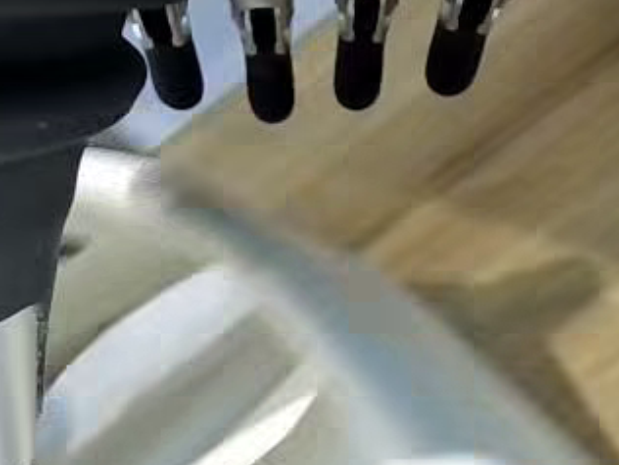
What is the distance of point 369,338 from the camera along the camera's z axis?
117 mm

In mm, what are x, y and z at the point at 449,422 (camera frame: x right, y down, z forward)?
(23, 31, 104)

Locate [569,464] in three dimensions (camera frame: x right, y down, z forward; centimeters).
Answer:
(4.1, 3.6, 9.9)

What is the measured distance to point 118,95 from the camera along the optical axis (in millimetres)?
60

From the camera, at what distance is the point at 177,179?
0.171 meters

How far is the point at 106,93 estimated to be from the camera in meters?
0.059

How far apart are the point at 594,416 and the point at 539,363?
1.9 cm

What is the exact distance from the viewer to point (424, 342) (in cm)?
11.8

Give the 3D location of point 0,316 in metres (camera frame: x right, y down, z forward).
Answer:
(-0.033, 0.009, 0.067)

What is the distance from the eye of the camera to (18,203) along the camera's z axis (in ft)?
0.199

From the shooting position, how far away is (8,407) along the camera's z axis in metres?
0.074

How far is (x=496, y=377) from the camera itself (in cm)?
13.0

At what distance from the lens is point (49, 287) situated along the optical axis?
0.237 ft
